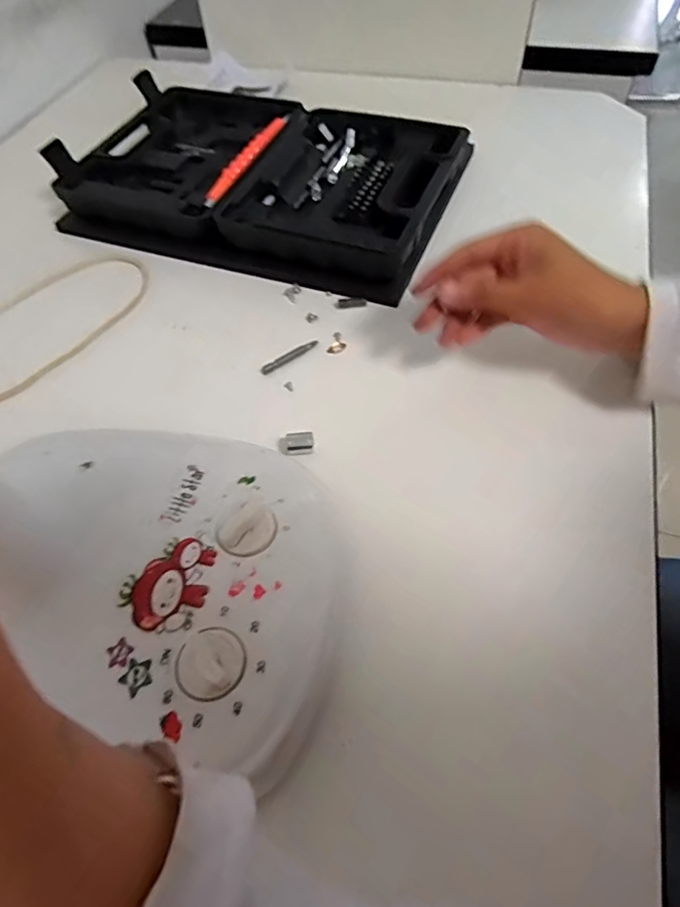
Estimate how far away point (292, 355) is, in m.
0.397
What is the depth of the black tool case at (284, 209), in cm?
50.3
